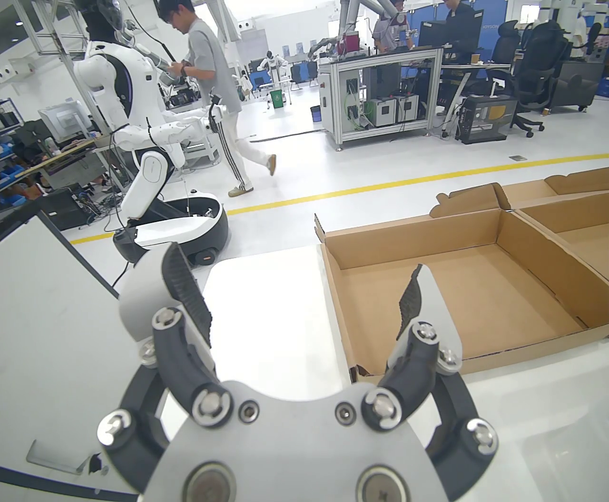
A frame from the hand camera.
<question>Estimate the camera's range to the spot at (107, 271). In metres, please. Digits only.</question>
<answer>1.78</answer>
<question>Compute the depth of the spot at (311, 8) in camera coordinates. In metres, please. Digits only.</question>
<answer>4.33</answer>
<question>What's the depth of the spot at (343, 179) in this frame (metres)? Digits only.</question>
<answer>2.21</answer>
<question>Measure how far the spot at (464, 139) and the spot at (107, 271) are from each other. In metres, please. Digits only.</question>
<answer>3.82</answer>
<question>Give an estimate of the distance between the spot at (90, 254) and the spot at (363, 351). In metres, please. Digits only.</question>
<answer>2.64</answer>
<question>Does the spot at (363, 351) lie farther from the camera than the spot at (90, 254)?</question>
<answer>No.</answer>
